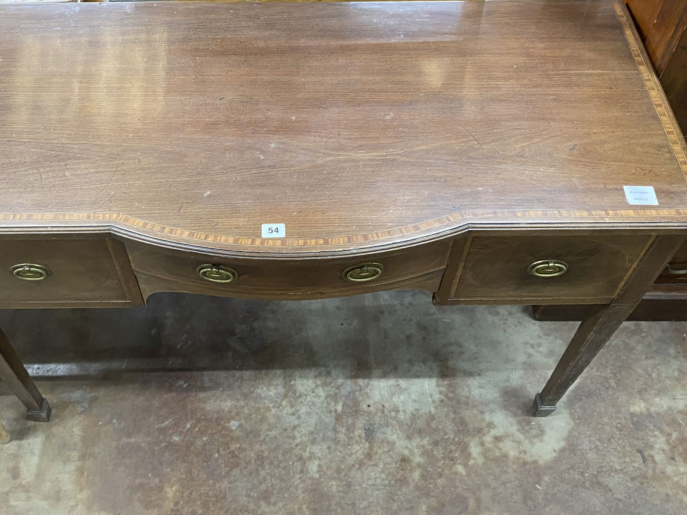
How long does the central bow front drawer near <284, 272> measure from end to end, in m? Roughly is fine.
0.5 m.
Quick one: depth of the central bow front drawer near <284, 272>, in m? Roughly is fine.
1.3 m.
